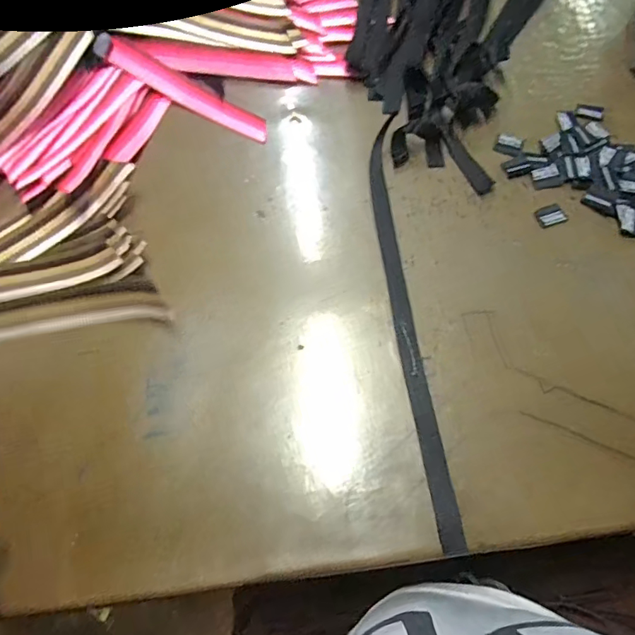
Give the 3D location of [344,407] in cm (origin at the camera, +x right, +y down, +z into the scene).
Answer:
(2.1, 6.8, 36.0)

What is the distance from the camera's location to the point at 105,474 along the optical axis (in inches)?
13.72

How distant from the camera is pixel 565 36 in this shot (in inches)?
19.14

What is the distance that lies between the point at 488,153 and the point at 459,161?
2.8cm

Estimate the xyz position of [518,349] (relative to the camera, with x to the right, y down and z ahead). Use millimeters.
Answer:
(155, 25, 370)

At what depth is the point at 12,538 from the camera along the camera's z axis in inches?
12.94

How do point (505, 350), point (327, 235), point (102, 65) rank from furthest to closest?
point (102, 65), point (327, 235), point (505, 350)

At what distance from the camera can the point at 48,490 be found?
34.4cm

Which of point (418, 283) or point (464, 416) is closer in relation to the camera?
point (464, 416)

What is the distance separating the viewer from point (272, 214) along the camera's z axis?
16.73 inches

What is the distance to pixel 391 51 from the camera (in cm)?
47.9

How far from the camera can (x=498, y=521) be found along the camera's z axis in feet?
1.051

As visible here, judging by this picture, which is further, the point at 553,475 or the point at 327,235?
the point at 327,235

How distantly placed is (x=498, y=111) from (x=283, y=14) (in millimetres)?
235

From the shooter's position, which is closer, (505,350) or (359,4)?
(505,350)

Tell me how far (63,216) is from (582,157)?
17.72 inches

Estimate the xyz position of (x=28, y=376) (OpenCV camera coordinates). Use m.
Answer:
(-0.229, 0.047, 0.379)

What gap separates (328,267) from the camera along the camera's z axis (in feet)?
1.318

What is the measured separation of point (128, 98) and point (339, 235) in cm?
25.1

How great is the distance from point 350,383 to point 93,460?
0.198 metres

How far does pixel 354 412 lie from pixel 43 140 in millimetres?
382

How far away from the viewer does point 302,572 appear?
322mm

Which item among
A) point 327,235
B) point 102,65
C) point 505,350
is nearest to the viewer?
point 505,350
